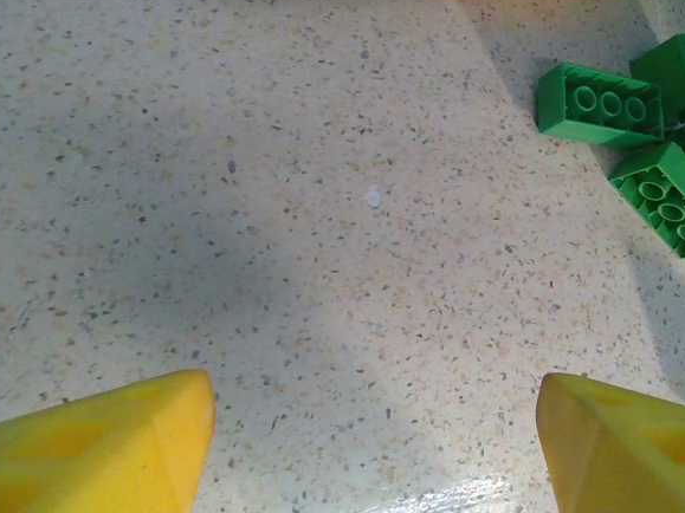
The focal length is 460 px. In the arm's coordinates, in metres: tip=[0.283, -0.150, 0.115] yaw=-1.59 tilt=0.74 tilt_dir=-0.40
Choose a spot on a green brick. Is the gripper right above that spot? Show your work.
Green brick: at (589, 105)
Where the gripper would land: (294, 359)
Error right in the image ≈ 0.142 m
Error up in the image ≈ 0.124 m
Image right, in the arm's axes = (cos(yaw), sin(yaw)) = (cos(-1.59), sin(-1.59)) = (-0.019, -1.000)
Image up, in the arm's axes = (-sin(yaw), cos(yaw)) = (1.000, -0.019)
Move = error right · image right + error up · image up = 0.142 · (-0.019, -1.000) + 0.124 · (1.000, -0.019) = (0.121, -0.144) m
Goal = tip + move = (0.283, -0.150) + (0.121, -0.144) = (0.404, -0.294) m
Distance to move = √(0.121² + (-0.144)²) = 0.188 m
Lined up (within 0.02 m)? 0.188 ≥ 0.02, so no
